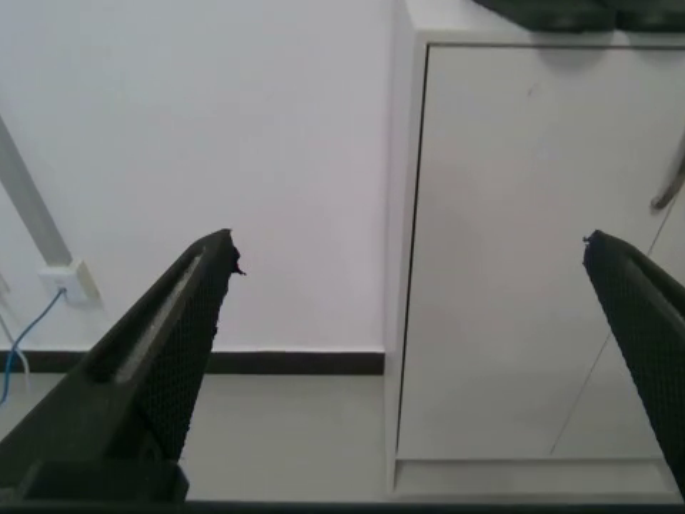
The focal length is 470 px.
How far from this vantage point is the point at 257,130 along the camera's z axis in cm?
63.6

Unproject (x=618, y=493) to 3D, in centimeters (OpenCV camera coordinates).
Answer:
(46.6, 40.0, 74.3)

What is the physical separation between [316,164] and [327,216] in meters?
0.085

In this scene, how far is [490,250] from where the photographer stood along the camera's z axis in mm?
425

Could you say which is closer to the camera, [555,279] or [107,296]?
[555,279]

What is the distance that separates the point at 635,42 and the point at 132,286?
0.775 metres

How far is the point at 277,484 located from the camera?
0.788 m

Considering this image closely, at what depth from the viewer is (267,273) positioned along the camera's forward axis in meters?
0.784

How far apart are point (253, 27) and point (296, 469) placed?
0.685m

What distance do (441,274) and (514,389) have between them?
0.225 m

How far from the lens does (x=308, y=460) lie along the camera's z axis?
0.815 m

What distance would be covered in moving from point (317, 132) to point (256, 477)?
579 millimetres

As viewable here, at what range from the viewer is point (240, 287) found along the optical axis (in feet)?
2.637

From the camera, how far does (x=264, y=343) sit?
0.889 metres

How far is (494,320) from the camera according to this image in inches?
19.10

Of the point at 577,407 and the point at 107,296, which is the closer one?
the point at 577,407

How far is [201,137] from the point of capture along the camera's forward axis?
0.645 meters

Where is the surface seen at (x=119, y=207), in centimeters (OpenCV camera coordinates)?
(-33.2, -7.3, 71.5)

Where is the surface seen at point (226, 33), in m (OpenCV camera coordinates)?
(-0.139, -0.268, 0.568)

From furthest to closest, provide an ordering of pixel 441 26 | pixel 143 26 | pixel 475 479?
pixel 475 479 > pixel 143 26 > pixel 441 26

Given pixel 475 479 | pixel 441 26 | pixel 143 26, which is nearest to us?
pixel 441 26

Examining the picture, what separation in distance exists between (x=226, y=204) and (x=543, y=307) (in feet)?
1.529
